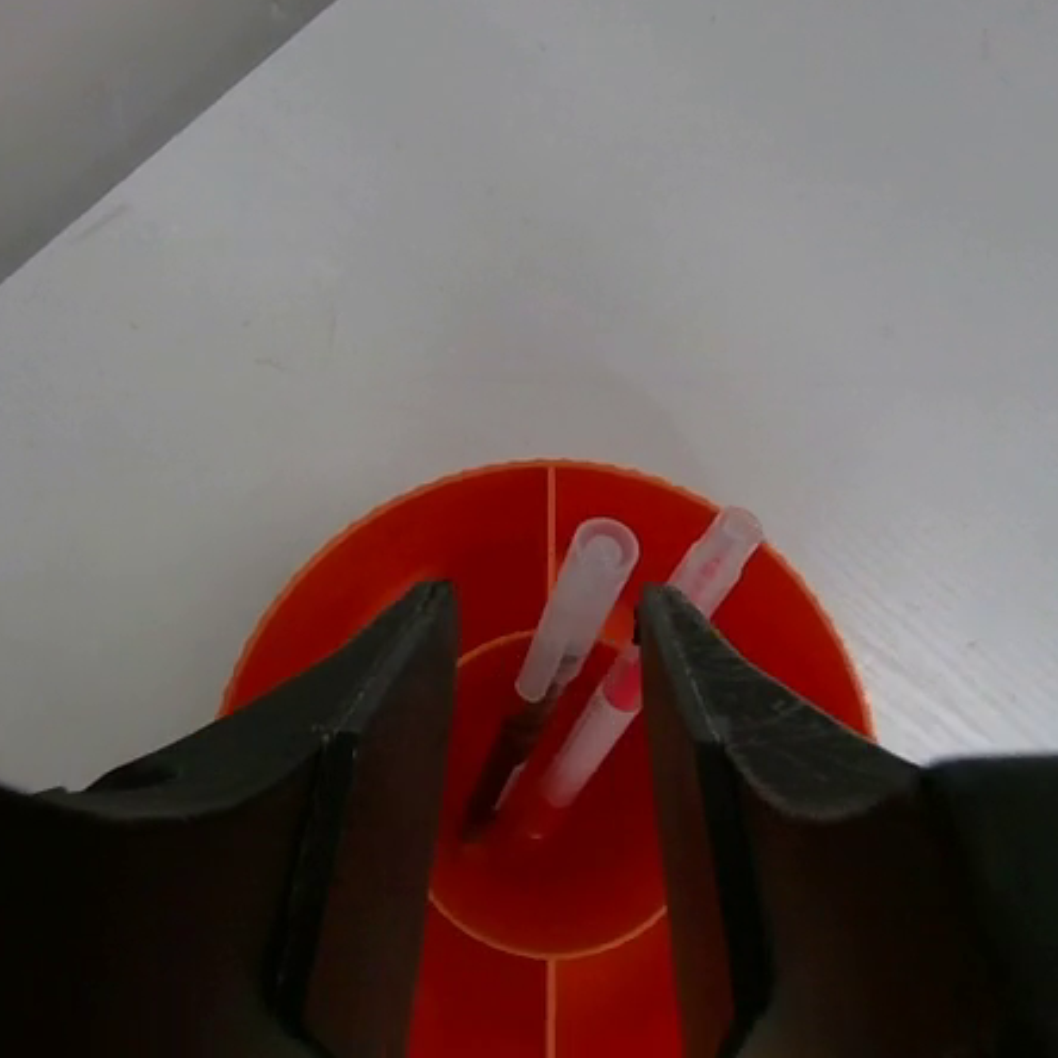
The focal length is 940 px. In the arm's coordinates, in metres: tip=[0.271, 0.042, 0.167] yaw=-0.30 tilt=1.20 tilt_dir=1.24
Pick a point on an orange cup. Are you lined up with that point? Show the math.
Orange cup: at (546, 951)
Spot straight below the gripper: (541, 641)
Offset right in the picture ≈ 0.001 m
Offset up in the picture ≈ -0.058 m
Picture right, in the arm's axes = (cos(yaw), sin(yaw)) = (cos(-0.30), sin(-0.30)) = (0.955, -0.296)
Picture up, in the arm's axes = (-sin(yaw), cos(yaw)) = (0.296, 0.955)
Move = offset right · picture right + offset up · picture up = 0.001 · (0.955, -0.296) + (-0.058) · (0.296, 0.955) = (-0.016, -0.056) m
New position = tip + move = (0.271, 0.042) + (-0.016, -0.056) = (0.255, -0.014) m
Distance to move = √((-0.016)² + (-0.056)²) = 0.058 m
Lined up (within 0.02 m)? 0.058 ≥ 0.02, so no
